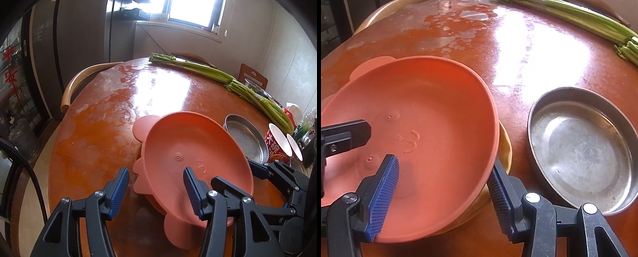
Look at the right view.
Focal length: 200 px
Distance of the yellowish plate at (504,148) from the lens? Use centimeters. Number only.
14.2

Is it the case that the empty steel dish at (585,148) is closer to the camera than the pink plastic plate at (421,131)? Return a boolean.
false

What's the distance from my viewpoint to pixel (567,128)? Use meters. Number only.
0.191

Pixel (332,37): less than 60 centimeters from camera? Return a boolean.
false

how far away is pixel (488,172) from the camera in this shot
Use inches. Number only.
4.0

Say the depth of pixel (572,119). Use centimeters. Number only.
19.9

